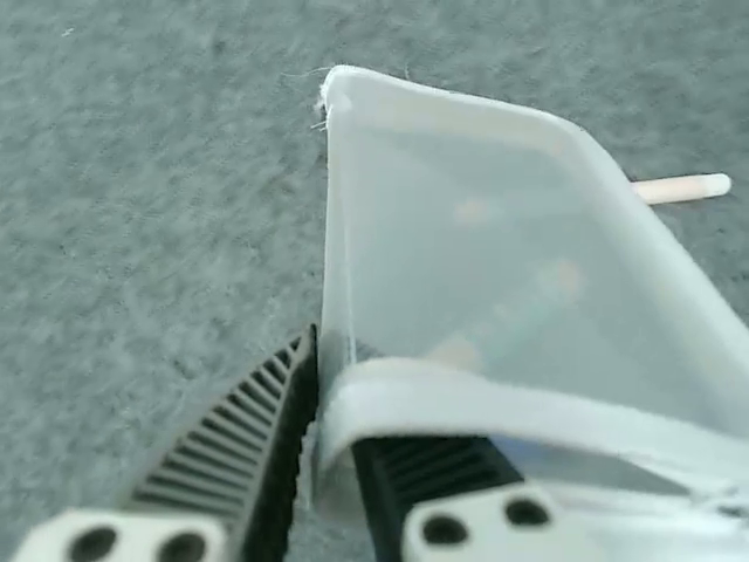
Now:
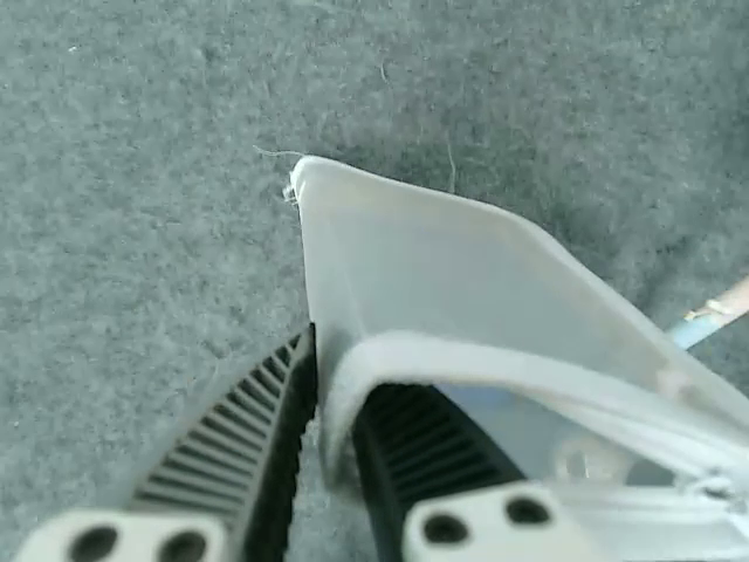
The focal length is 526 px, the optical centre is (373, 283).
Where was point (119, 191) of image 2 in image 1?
[94, 178]
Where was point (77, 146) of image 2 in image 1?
[54, 129]
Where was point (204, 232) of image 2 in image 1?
[190, 228]
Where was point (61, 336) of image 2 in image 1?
out of view
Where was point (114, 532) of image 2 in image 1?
on the gripper
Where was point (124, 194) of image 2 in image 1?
[99, 182]
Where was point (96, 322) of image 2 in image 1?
[37, 328]
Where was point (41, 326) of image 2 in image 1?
out of view
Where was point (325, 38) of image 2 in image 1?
[349, 38]
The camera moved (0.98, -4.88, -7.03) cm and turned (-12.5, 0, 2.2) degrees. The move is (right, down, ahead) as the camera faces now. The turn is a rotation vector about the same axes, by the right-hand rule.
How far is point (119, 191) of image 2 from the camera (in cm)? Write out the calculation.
Match in image 1: (94, 178)
Lens distortion: small
Corrected for the turn = (94, 178) rotated by (12.5, 0, -2.2) degrees = (68, 63)
Parallax in y = 63 - 191 = -128 px
Pixels from centre = 63 - 283 = -220 px
Depth = (focal length * move down - pixels from centre * move ahead) / parallax = (526 * (-4.88) - (-220) * (-7.03)) / (-128) = (-2566.88 - 1546.6) / (-128) = -4113.48 / (-128) = 32.1 cm
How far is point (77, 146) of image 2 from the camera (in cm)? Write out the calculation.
Match in image 1: (54, 129)
Lens distortion: small
Corrected for the turn = (54, 129) rotated by (12.5, 0, -2.2) degrees = (16, 8)
Parallax in y = 8 - 146 = -138 px
Pixels from centre = 8 - 283 = -275 px
Depth = (focal length * move down - pixels from centre * move ahead) / parallax = (526 * (-4.88) - (-275) * (-7.03)) / (-138) = (-2566.88 - 1933.25) / (-138) = -4500.13 / (-138) = 32.6 cm
